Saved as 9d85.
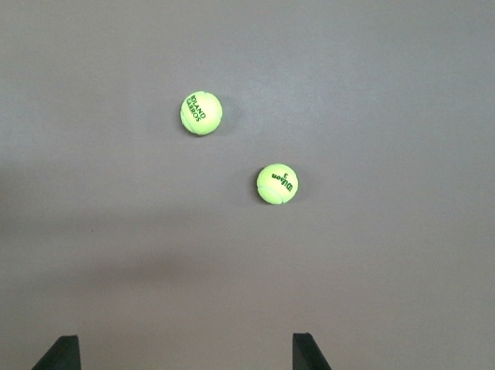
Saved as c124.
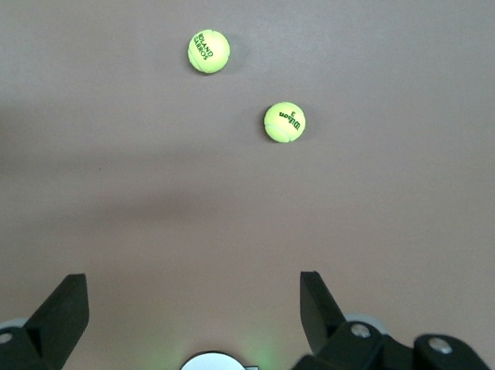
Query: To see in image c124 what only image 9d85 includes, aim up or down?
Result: Up
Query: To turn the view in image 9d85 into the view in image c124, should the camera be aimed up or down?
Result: Down
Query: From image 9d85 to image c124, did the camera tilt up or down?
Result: Down
